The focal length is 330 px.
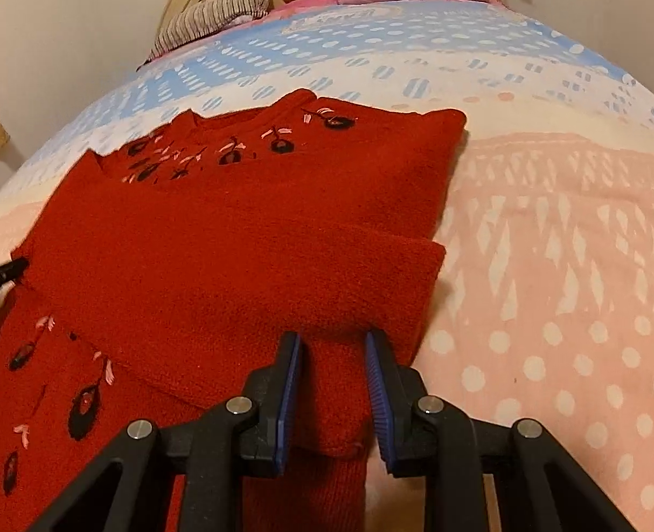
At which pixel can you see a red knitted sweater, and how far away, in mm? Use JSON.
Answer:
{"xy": [230, 262], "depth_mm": 141}

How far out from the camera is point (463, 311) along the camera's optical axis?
0.125 meters

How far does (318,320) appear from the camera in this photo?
0.114m

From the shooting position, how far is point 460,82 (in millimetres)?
268

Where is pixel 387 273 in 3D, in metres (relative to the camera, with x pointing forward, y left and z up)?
(0.118, -0.022, -0.003)

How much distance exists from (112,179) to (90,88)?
2.187 m

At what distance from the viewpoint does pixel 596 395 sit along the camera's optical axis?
0.083 metres

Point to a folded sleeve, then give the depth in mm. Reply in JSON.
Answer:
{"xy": [329, 402], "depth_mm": 102}

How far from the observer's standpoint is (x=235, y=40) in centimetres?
76.8

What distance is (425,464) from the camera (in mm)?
64

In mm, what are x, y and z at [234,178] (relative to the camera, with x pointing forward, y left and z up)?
(216, 64, 59)

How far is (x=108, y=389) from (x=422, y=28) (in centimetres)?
65.2

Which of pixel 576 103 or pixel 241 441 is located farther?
pixel 576 103

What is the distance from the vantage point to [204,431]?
65mm

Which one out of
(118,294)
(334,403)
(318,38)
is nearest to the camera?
(334,403)

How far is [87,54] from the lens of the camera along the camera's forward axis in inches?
57.09

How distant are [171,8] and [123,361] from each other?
205.8cm

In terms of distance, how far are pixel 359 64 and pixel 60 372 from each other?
0.411 m

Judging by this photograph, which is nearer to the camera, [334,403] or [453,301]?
[334,403]
